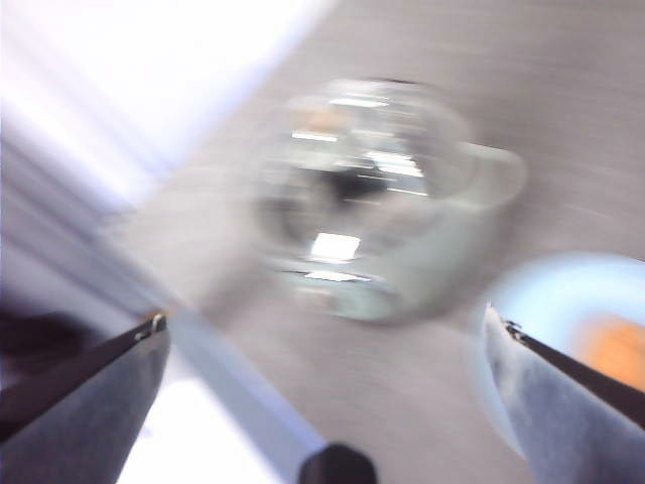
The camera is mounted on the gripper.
Q1. Which is more close to camera, the lid seen at <358, 182> or the plate seen at <564, 304>?
A1. I'd say the plate.

Q2. What is the depth value of the surface at <204, 197>?
A2. It's 77.6 centimeters away.

Q3. Judging from the image, how far is the plate seen at <564, 304> from the surface at <574, 163>?
A3. Around 18.2 centimeters, point to point.

Q4. Who's closer to the camera, the surface at <241, 287> or the surface at <613, 305>?
A4. The surface at <613, 305> is in front.

Q5. How far apart are the surface at <500, 74> and the lid seen at <358, 182> in real space, point to point?
A5. Somewhere around 28.0 centimeters.

Q6. From where this photo was taken, how far away is the surface at <574, 163>?
A6. Looks like 51.3 centimeters.

